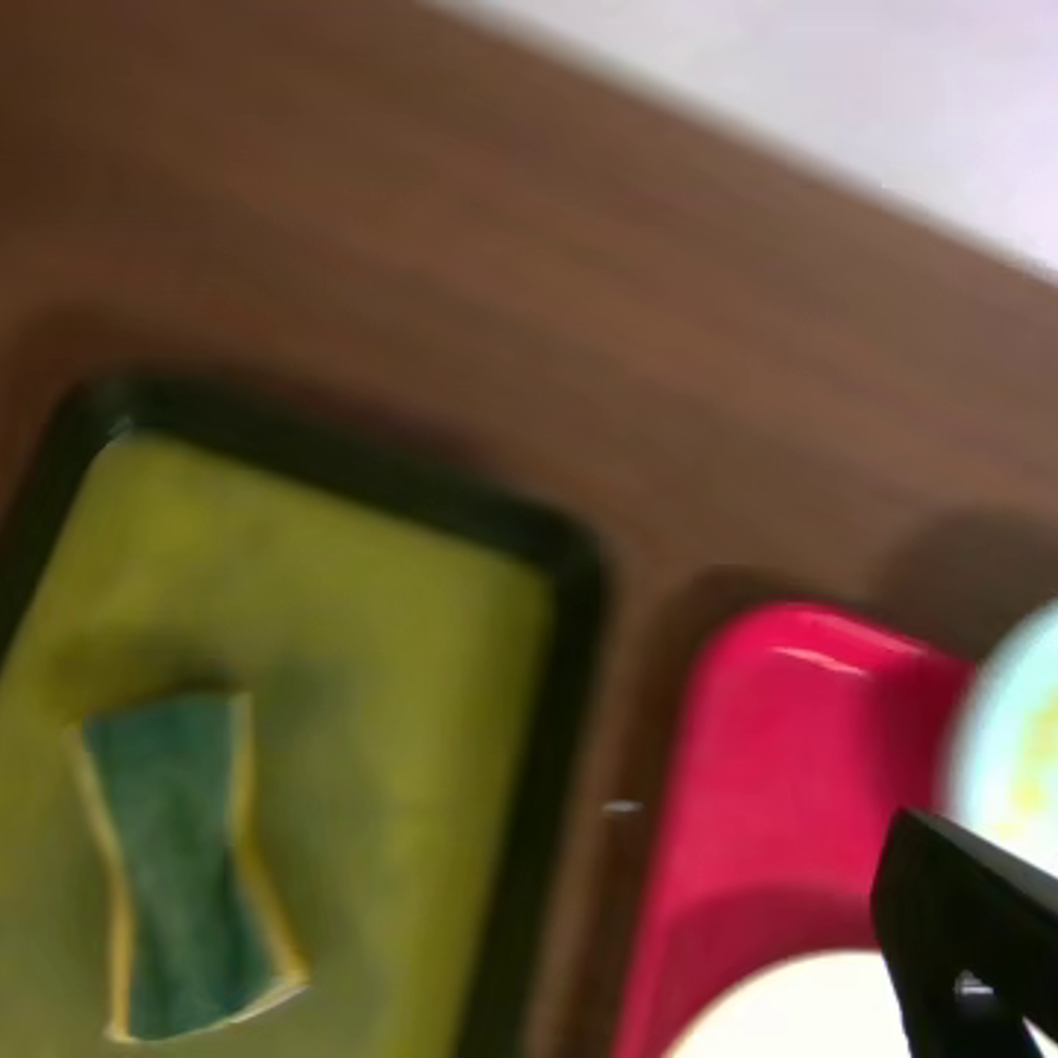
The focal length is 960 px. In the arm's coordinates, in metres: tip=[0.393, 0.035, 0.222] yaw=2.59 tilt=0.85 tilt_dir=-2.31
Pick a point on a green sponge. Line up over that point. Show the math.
Green sponge: pixel (207, 956)
Spot straight below the gripper: (262, 888)
Error right in the image ~ -0.015 m
Error up in the image ~ -0.019 m
Image right, in the arm's axes = (cos(yaw), sin(yaw)) = (cos(2.59), sin(2.59)) = (-0.852, 0.524)
Image up, in the arm's axes = (-sin(yaw), cos(yaw)) = (-0.524, -0.852)
Move = error right * image right + error up * image up = -0.015 * (-0.852, 0.524) + (-0.019) * (-0.524, -0.852) = (0.023, 0.008) m
New position = tip + move = (0.393, 0.035) + (0.023, 0.008) = (0.416, 0.043) m
Length of the move = sqrt(0.023**2 + 0.008**2) = 0.024 m
Already lined up (within 0.02 m)? 0.024 >= 0.02, so no
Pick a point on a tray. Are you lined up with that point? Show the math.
Tray: pixel (827, 695)
Spot straight below the gripper: (262, 888)
Error right in the image ~ 0.212 m
Error up in the image ~ 0.073 m
Image right, in the arm's axes = (cos(yaw), sin(yaw)) = (cos(2.59), sin(2.59)) = (-0.852, 0.524)
Image up, in the arm's axes = (-sin(yaw), cos(yaw)) = (-0.524, -0.852)
Move = error right * image right + error up * image up = 0.212 * (-0.852, 0.524) + 0.073 * (-0.524, -0.852) = (-0.219, 0.049) m
New position = tip + move = (0.393, 0.035) + (-0.219, 0.049) = (0.174, 0.084) m
Length of the move = sqrt((-0.219)**2 + 0.049**2) = 0.224 m
Lined up (within 0.02 m)? 0.224 >= 0.02, so no
